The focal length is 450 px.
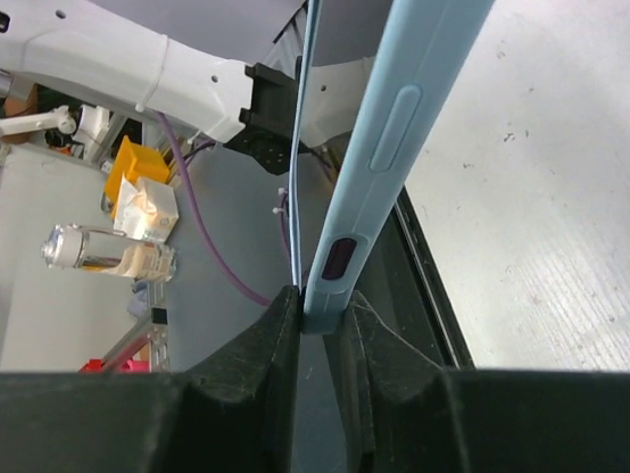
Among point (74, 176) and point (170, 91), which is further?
point (74, 176)

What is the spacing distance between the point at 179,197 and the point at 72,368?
1.81 metres

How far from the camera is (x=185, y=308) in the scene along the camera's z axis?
0.76 m

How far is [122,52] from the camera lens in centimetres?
35.8

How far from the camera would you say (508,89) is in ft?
1.25

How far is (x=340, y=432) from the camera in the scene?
442 millimetres

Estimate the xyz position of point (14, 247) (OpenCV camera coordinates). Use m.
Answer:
(-1.596, 0.058, 2.411)

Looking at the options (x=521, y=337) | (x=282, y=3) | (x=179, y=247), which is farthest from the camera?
(x=179, y=247)

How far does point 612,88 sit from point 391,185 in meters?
0.32

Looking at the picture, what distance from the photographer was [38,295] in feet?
7.69

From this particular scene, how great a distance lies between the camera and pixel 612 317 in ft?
0.93

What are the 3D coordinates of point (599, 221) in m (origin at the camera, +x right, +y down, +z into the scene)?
(0.199, -0.011, 0.303)

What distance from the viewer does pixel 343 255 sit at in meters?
0.10

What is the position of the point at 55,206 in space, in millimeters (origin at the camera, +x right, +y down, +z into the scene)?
(-1552, -180, 2715)

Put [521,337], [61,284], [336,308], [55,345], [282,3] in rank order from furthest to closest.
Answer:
[61,284] > [55,345] > [282,3] > [521,337] > [336,308]

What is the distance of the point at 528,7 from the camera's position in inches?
15.21

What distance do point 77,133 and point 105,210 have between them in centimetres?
167.5

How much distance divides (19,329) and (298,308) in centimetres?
254.6

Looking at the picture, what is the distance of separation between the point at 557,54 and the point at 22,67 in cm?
41.5

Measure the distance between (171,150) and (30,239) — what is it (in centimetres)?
197.0

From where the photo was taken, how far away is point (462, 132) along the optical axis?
0.41m

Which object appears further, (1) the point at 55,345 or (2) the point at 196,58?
(1) the point at 55,345

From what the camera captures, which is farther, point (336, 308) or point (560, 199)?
point (560, 199)
